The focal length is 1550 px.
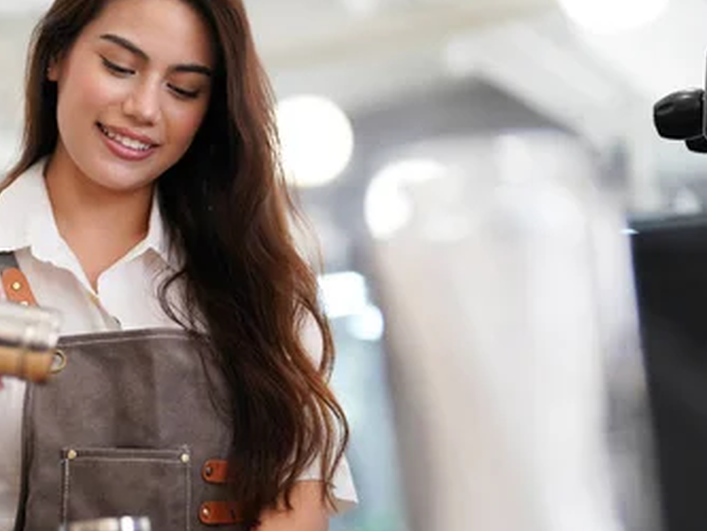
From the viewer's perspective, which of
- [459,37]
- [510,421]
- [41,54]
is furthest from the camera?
[459,37]

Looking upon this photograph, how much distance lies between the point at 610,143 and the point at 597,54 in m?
0.31

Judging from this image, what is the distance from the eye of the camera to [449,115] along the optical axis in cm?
577

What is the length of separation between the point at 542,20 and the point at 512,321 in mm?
4615

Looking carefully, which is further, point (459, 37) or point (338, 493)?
point (459, 37)

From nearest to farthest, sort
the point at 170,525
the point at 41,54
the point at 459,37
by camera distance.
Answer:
1. the point at 170,525
2. the point at 41,54
3. the point at 459,37

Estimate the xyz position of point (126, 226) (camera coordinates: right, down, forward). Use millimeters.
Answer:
(-283, -49, 1922)

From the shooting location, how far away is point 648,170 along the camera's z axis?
17.4 ft

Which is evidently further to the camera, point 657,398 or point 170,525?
point 170,525

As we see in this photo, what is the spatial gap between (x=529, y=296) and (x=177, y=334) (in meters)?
0.88

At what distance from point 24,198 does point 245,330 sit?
315 mm

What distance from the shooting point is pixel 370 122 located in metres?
5.88

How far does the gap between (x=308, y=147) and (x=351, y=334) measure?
0.66m

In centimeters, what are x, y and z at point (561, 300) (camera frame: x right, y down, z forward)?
(12, 2, 93)

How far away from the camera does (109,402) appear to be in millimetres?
1697

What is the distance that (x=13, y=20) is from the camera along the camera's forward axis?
584cm

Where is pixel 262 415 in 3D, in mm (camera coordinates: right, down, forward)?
(-103, 168, 1740)

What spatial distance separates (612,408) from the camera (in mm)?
921

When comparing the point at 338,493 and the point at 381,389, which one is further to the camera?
the point at 338,493

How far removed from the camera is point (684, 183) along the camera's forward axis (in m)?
5.24

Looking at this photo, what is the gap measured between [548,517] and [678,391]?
112 millimetres

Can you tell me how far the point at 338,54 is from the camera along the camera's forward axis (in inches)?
230

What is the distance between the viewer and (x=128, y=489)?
1.66 meters
